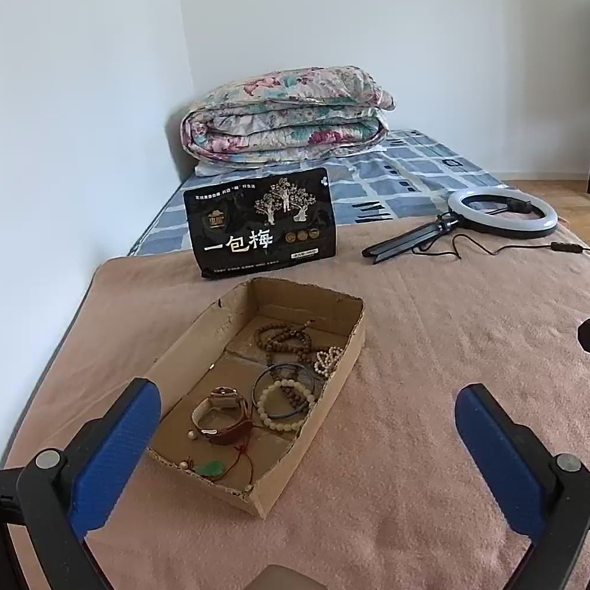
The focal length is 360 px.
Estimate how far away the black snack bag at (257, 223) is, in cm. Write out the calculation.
Real size ≈ 23.4 cm
Edges: (190, 235), (333, 211)
Size in pixels = √((333 − 190)² + (235 − 211)²) = 145 px
Distance = focal length × real size ÷ size in pixels = 360 × 23.4 ÷ 145 = 58.1 cm
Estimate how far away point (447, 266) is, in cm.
55.4
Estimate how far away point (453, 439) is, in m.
0.30
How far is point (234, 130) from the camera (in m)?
1.13
